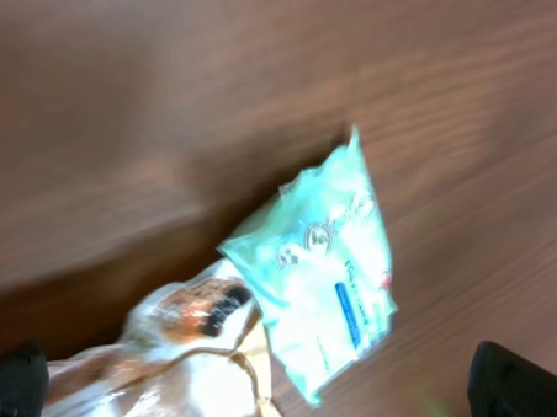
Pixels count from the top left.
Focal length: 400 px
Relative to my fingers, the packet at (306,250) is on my right.
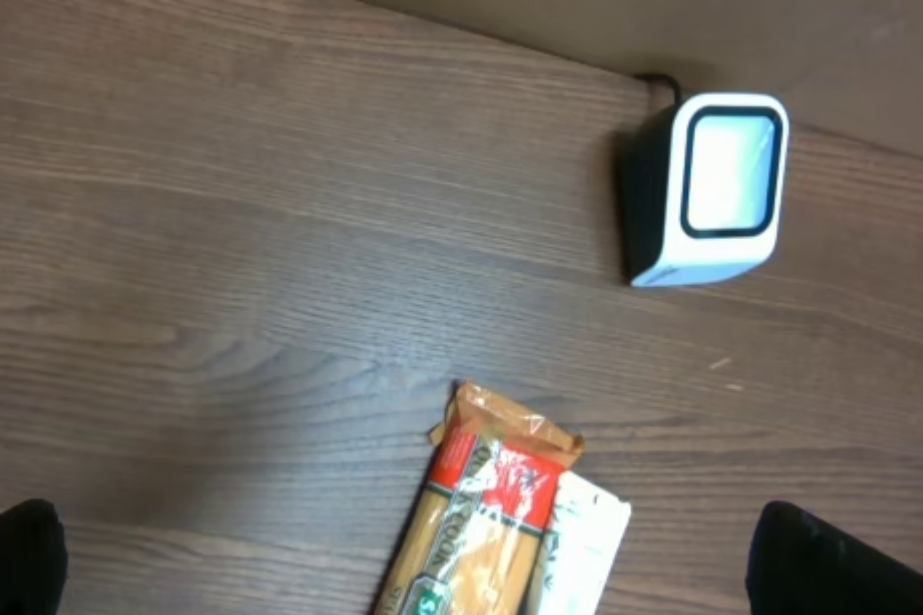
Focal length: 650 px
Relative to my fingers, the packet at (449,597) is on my right.
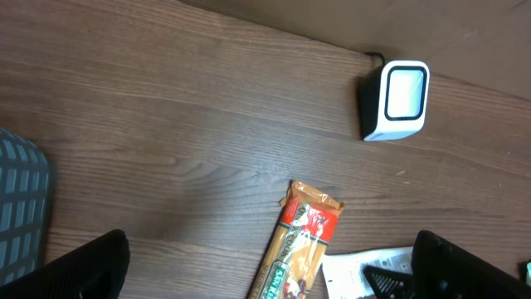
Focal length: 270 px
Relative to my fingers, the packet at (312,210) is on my right.
